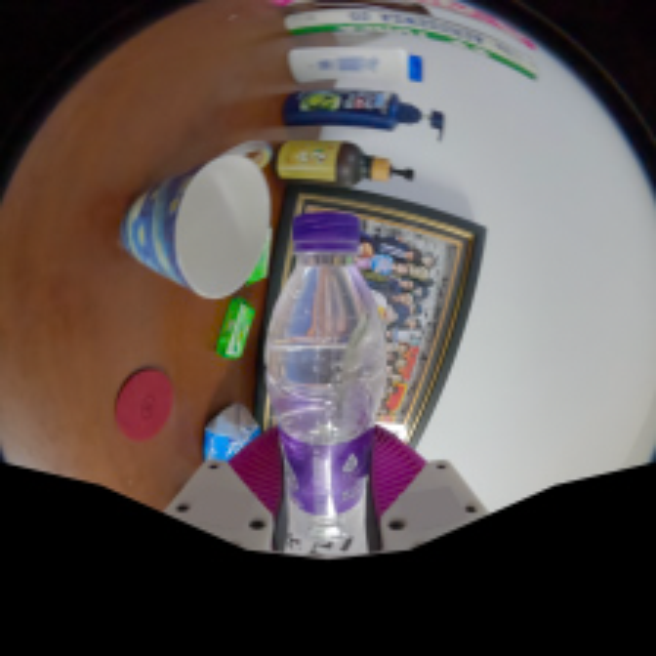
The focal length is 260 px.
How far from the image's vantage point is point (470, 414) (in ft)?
1.659

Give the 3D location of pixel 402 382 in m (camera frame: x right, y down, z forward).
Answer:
(0.136, 0.104, 0.456)

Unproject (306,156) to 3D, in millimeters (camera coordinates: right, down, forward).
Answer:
(-32, -232, 292)

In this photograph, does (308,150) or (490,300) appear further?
(490,300)

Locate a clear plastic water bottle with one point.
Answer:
(317, 367)

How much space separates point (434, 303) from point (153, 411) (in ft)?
1.461

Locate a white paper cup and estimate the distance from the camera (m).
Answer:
(200, 221), 0.127 m

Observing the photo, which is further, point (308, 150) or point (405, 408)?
point (405, 408)

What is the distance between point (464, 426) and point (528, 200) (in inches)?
21.04

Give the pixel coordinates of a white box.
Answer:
(358, 65)

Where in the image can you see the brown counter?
(89, 294)

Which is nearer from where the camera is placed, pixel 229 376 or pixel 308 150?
pixel 308 150

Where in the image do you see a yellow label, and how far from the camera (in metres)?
(329, 162), 0.289 metres

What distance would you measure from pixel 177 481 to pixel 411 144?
2.321ft

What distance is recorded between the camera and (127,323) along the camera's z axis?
0.178 m

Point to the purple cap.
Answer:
(326,235)

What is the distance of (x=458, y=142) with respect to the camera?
0.356 m

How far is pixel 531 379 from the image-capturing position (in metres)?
0.450

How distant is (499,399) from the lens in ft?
1.577

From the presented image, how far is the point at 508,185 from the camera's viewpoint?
14.09 inches

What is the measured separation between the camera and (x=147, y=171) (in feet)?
0.468

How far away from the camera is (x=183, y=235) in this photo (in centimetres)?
11.9

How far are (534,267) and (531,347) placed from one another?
0.573 ft
